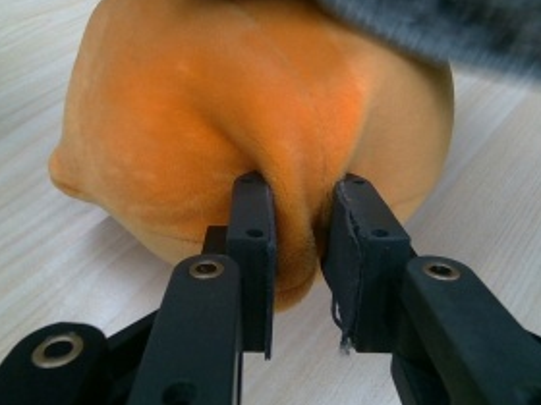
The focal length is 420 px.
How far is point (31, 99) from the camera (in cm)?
22.3
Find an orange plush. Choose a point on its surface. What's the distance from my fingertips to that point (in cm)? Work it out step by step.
Where the fingertips would meet: pixel (300, 209), depth ≈ 11.2 cm
Orange plush: pixel (227, 85), depth ≈ 8.7 cm
Forward = object depth − fingertip depth = 8.7 − 11.2 = -2.5 cm
Right of the fingertips ≈ -1.8 cm
Down from the fingertips ≈ -2.7 cm
Straight-line distance = √(forward² + right² + down²) = √((-2.5)² + (-1.8)² + (-2.7)²) = 4.1 cm
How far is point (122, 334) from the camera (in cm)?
6.7
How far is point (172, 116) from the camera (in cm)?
9.5
